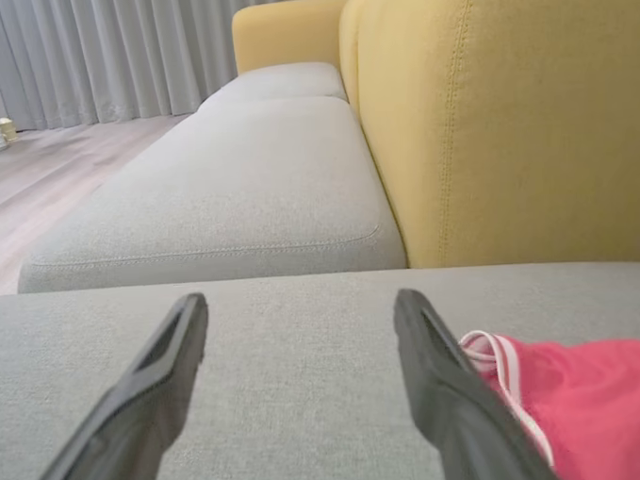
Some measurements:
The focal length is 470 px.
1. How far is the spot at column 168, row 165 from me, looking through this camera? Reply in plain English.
Around 87.6 centimetres.
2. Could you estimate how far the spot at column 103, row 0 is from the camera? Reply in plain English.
It's roughly 343.9 centimetres from the lens.
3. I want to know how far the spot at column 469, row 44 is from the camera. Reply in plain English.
The spot at column 469, row 44 sits about 47.6 centimetres away.
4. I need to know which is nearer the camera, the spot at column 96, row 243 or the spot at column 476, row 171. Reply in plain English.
The spot at column 476, row 171 is in front.
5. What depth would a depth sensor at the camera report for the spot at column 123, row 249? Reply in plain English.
Maybe 62.7 centimetres.
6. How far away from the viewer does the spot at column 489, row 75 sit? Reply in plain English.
47.6 centimetres.
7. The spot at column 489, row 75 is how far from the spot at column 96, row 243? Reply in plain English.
Just about 53.7 centimetres.
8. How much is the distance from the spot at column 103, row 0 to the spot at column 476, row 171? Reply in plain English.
That's roughly 382.0 centimetres.
